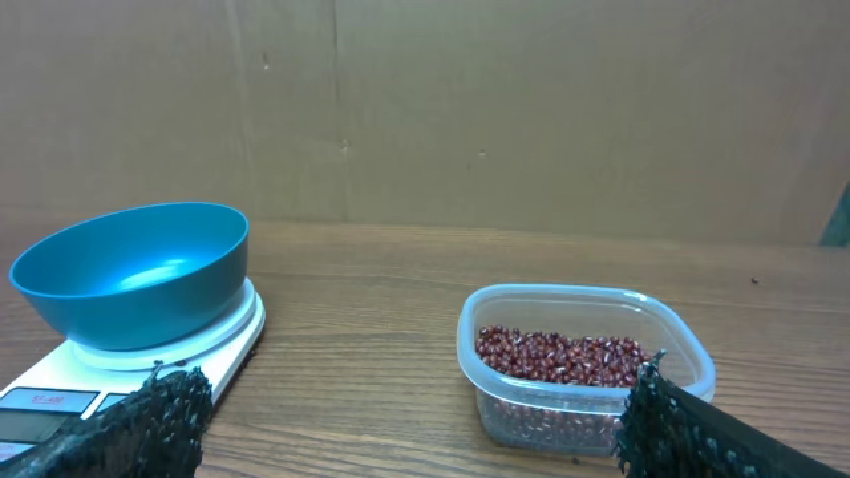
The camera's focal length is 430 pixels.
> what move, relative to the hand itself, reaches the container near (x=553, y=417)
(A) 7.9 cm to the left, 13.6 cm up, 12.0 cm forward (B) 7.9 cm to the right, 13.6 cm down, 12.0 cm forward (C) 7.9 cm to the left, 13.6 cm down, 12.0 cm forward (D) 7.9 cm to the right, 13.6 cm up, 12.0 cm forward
B
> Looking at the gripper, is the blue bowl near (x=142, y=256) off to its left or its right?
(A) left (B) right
A
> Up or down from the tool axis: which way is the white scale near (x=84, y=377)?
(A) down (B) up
A
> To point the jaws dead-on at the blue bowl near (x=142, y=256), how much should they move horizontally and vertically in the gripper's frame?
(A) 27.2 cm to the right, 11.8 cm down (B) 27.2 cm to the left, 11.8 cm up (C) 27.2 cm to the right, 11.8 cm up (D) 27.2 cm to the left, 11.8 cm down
D
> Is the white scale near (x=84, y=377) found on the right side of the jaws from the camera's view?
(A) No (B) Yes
A
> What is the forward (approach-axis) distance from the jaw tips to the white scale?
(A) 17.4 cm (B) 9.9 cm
A
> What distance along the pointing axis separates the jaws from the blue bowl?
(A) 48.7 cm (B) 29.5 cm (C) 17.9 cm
B
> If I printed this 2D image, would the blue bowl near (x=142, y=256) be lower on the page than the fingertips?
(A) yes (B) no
B
